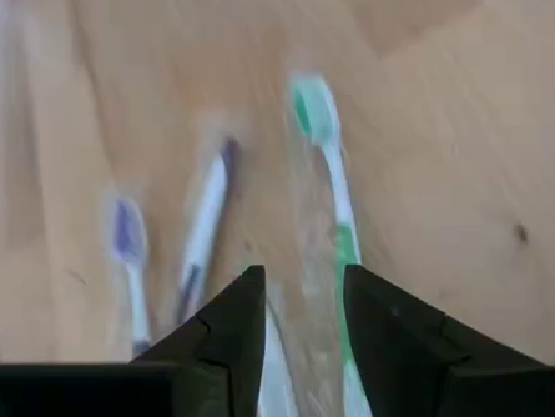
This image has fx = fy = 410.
[request] what depth is the green toothbrush at (347, 250) at
1. 15.5 cm 2. 8.9 cm 3. 5.2 cm
[reply] 1. 15.5 cm
[request] Of the two, pixel (511, 274) and pixel (79, 343), which one is farther back?
1. pixel (79, 343) 2. pixel (511, 274)
[reply] 1. pixel (79, 343)
[request] Distance of pixel (202, 225) from the lens?
1. 35.5 cm 2. 17.3 cm 3. 8.4 cm
[reply] 2. 17.3 cm
[request] Pixel (485, 206) and pixel (79, 343): distance?
1. 18.0 cm 2. 82.6 cm 3. 38.6 cm
[reply] 1. 18.0 cm
